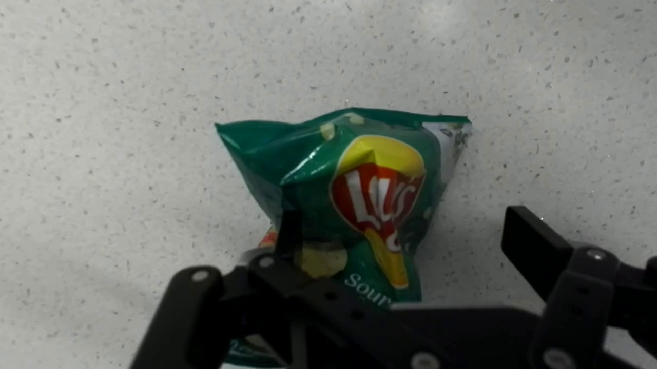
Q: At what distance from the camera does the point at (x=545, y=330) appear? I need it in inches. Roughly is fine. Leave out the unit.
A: 3
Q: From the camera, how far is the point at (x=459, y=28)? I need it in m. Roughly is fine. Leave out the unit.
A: 0.19
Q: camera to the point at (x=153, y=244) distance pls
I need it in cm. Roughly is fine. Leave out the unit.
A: 23
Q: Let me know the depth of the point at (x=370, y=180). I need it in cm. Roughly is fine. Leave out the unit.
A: 15
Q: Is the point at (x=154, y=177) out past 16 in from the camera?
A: no
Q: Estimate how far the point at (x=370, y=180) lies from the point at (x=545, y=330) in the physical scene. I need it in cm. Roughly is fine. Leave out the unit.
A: 8
